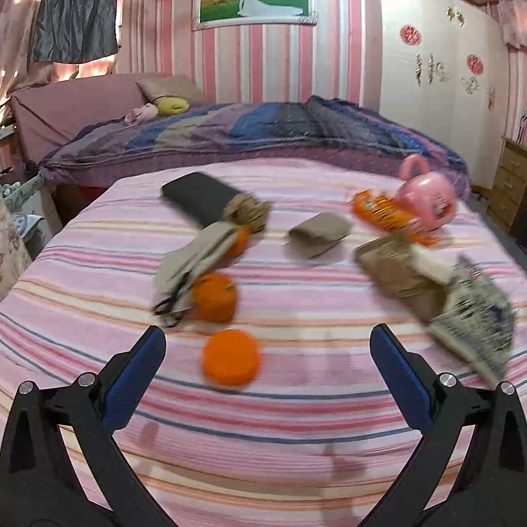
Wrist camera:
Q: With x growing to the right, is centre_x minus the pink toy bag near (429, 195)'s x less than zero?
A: yes
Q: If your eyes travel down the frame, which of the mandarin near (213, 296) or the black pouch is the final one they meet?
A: the mandarin
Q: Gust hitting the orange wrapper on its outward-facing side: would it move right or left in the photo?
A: left
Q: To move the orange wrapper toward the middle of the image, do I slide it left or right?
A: left
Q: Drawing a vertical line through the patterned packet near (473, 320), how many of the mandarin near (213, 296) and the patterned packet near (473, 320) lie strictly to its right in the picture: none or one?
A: none
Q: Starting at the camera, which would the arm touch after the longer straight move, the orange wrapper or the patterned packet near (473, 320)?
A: the orange wrapper
